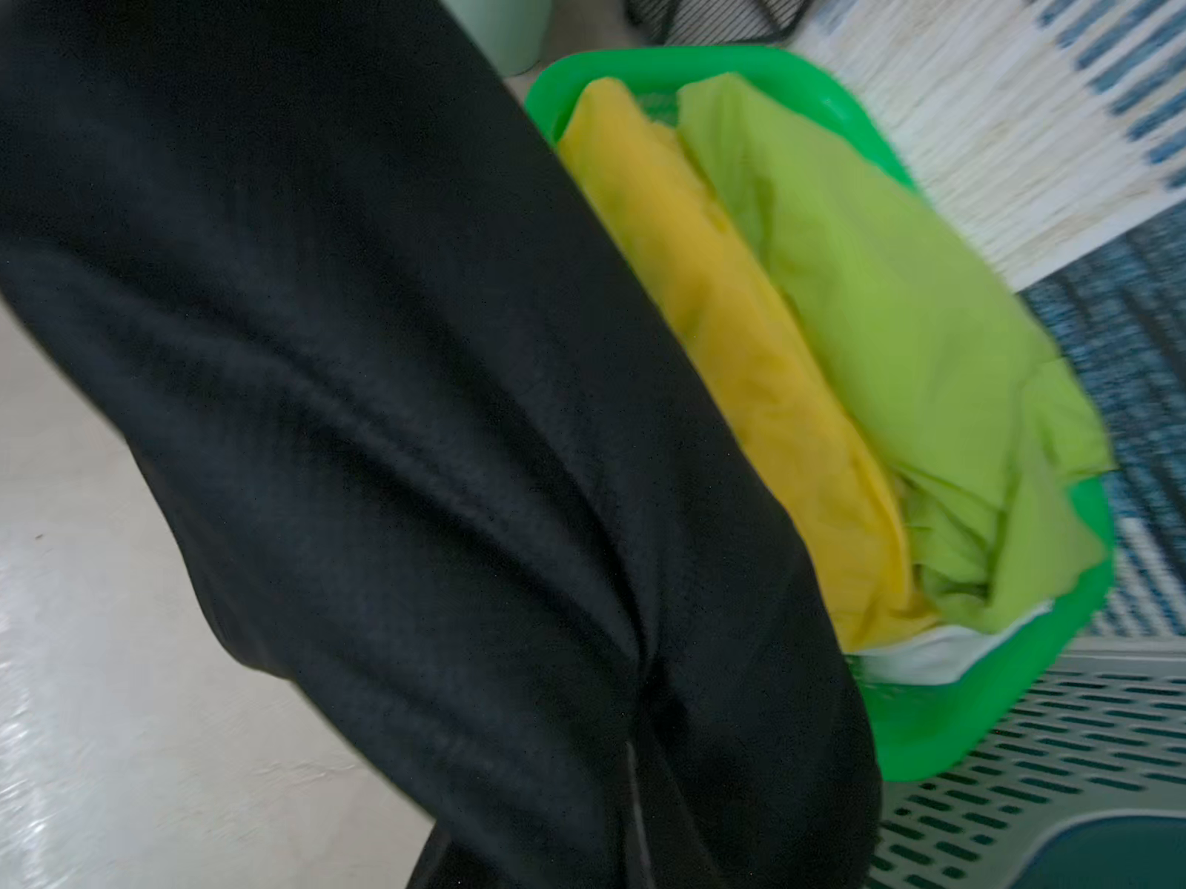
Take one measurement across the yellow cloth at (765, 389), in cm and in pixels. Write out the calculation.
True size ~ 31.1 cm
Endpoints: (591, 85), (908, 637)
Size in the image = sqrt((908 - 591)**2 + (637 - 85)**2) = 637 px
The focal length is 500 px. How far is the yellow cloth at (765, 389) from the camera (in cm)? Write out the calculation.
Distance from the camera = focal length * true size / size in the image = 500 * 31.1 / 637 = 24.4 cm
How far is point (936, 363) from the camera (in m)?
0.24
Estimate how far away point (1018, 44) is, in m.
0.28
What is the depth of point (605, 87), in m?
0.27
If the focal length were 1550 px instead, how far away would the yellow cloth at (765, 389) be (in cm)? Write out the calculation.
Distance from the camera = focal length * true size / size in the image = 1550 * 31.1 / 637 = 75.7 cm
